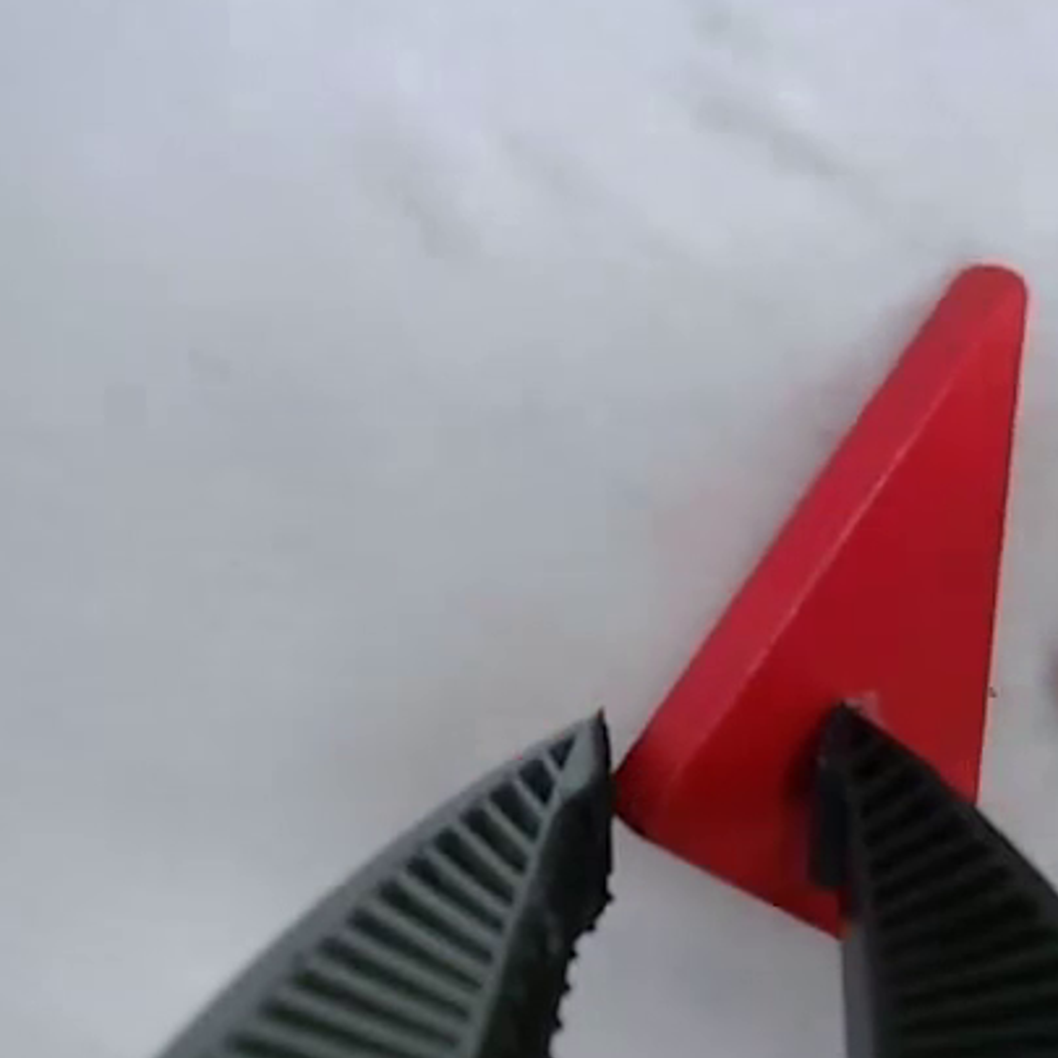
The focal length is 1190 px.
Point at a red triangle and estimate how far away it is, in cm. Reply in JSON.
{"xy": [865, 604], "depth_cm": 12.3}
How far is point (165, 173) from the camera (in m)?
0.115
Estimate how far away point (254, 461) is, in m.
0.127
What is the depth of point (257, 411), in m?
0.125
